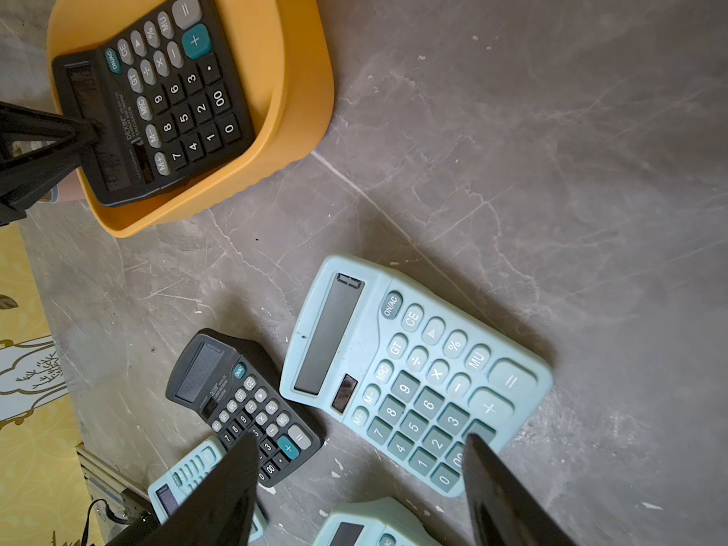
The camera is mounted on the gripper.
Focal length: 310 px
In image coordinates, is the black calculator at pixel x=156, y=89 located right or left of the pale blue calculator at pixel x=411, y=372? left
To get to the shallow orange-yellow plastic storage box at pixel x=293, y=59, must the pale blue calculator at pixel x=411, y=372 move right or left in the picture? left
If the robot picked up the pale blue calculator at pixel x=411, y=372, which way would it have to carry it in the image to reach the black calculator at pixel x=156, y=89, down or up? up
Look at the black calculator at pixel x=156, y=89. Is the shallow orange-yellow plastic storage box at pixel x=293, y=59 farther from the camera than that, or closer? closer
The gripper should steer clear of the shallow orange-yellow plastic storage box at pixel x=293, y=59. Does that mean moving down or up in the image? down
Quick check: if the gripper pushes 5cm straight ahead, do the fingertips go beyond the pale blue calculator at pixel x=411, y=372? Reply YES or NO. NO
